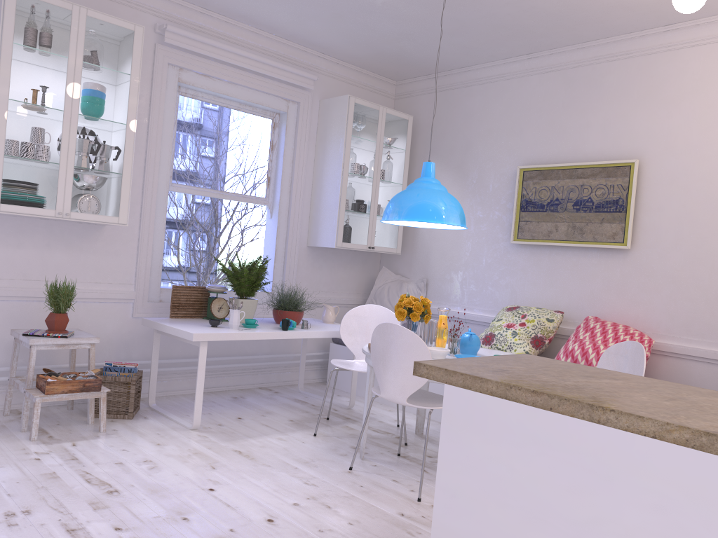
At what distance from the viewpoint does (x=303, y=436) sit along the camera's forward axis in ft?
13.0

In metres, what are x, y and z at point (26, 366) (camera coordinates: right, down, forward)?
(-2.15, 0.63, 4.02)

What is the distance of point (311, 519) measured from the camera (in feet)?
8.92

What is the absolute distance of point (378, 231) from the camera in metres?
5.64

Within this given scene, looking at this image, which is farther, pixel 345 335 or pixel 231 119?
pixel 231 119

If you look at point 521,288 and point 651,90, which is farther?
point 521,288

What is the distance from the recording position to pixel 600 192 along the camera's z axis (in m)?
4.53

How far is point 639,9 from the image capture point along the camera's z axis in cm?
403

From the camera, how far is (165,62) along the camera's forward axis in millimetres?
4571

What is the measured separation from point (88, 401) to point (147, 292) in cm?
103

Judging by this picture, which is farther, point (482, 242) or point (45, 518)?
point (482, 242)

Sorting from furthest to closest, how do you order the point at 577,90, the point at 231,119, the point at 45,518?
the point at 231,119 → the point at 577,90 → the point at 45,518

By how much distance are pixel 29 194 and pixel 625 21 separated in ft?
13.1

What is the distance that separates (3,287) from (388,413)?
9.16 ft

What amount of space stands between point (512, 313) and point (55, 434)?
320 cm

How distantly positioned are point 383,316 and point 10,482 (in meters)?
2.45

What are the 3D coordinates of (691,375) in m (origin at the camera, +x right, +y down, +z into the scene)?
(2.18, 0.70, 4.07)

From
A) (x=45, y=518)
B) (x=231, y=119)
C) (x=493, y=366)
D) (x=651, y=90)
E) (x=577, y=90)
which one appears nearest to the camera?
(x=493, y=366)

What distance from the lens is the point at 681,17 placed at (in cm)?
410

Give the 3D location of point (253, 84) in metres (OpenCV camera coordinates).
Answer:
(-0.86, -1.51, 5.09)

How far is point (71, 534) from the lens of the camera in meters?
2.39

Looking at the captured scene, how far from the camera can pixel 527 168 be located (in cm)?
498

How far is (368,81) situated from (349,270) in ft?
5.96
